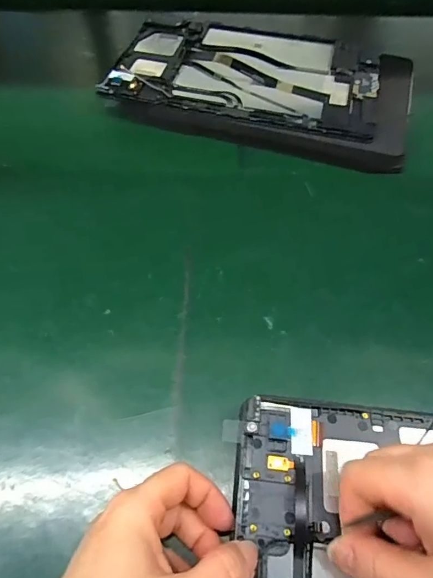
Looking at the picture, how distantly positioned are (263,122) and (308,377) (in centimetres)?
21.5

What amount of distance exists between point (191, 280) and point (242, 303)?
39 millimetres

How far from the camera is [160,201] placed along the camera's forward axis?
320mm

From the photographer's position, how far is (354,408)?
0.710 ft

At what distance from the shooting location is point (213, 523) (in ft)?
0.64

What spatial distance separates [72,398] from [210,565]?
4.79 inches

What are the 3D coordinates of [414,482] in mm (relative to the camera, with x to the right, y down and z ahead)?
(71, 69, 153)

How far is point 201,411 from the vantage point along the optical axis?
239 mm

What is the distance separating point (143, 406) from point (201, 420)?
0.112 feet

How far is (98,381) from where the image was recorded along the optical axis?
0.815 feet

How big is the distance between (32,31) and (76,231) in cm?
74.3

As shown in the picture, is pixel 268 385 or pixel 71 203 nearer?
pixel 268 385

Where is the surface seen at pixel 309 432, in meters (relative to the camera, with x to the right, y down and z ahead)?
(0.045, 0.070, 0.208)

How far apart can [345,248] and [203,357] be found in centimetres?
12.7

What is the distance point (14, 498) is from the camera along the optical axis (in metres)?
0.21

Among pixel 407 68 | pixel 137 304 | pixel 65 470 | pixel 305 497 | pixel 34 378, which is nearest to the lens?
pixel 305 497

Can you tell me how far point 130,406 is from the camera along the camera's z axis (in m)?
0.24

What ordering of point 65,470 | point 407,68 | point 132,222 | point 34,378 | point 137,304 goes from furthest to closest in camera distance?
point 407,68
point 132,222
point 137,304
point 34,378
point 65,470

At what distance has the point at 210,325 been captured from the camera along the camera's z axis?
26.8cm

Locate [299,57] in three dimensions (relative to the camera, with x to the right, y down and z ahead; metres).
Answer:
(0.079, -0.223, 0.402)

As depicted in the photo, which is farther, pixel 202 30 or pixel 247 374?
pixel 202 30

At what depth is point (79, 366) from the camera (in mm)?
254
